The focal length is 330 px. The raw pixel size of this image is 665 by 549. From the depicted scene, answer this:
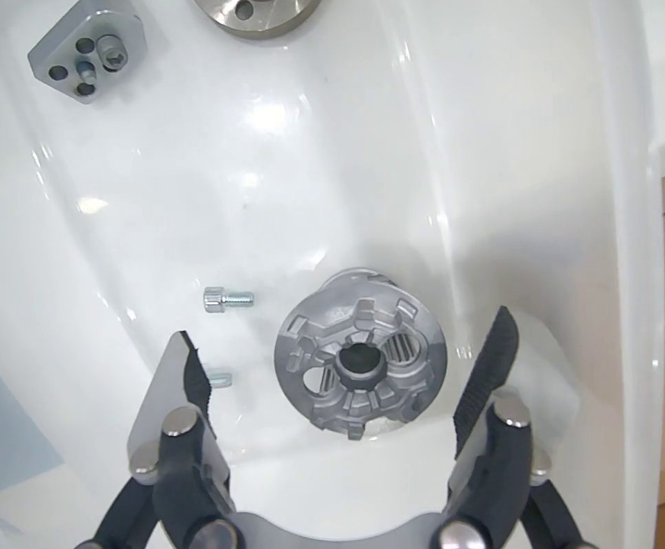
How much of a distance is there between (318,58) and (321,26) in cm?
1.2

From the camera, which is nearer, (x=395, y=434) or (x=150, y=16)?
(x=150, y=16)

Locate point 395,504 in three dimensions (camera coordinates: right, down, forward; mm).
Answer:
(38, 144, 192)

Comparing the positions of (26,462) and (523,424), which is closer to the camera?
(523,424)

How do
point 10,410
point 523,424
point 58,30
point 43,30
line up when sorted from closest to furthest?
point 523,424 < point 58,30 < point 43,30 < point 10,410

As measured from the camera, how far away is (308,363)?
0.359 feet

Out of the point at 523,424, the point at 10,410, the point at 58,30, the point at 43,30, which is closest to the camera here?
the point at 523,424

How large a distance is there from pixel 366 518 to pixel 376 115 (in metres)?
0.229

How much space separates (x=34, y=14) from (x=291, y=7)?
11.6cm

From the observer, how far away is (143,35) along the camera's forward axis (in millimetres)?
136

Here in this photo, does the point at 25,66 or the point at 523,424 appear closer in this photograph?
the point at 523,424

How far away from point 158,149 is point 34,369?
0.149 metres

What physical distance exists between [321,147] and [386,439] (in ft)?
0.515

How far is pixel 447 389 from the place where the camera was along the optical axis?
0.171 meters

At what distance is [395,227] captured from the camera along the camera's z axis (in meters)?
0.154

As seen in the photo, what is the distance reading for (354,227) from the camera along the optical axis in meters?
0.155

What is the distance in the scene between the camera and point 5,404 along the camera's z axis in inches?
7.85

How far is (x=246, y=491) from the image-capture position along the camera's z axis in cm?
20.1

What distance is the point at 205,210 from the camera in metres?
0.160

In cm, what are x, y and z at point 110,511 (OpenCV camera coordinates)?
(-5.2, 5.5, 7.3)

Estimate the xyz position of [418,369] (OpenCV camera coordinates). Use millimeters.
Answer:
(28, 33, 106)

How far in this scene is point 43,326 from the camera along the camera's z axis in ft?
0.601

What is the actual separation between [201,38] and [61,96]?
70 mm
